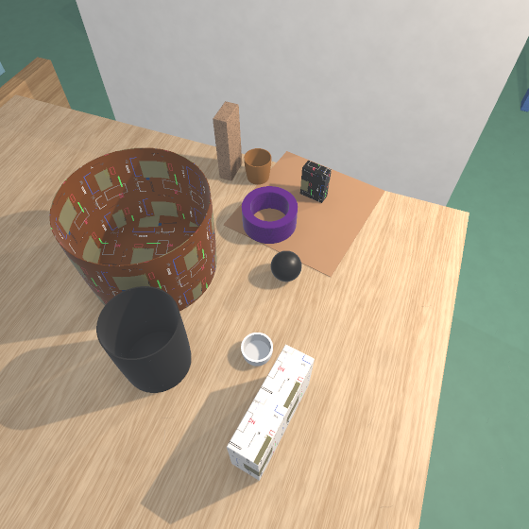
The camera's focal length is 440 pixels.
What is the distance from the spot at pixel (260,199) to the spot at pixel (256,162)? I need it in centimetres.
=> 12.3 cm
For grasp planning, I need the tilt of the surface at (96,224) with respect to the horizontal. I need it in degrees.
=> 87°
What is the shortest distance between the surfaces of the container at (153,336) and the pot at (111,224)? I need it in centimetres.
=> 1.6 cm
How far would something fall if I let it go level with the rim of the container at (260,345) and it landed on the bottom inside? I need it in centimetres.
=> 2.0 cm
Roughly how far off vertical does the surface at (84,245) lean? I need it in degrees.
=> 3°
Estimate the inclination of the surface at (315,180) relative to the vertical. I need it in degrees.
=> 0°
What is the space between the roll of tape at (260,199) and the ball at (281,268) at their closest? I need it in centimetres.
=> 4.7 cm
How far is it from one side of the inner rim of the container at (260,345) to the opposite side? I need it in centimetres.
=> 4.6 cm
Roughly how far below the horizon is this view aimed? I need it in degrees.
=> 55°
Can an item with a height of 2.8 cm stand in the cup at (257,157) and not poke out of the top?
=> yes
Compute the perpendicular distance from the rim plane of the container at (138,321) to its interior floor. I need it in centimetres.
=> 13.9 cm
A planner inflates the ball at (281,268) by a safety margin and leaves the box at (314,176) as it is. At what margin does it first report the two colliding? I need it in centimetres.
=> 16.7 cm
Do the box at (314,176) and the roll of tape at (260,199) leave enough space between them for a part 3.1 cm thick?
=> yes
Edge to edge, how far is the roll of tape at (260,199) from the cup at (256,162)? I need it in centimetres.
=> 5.0 cm
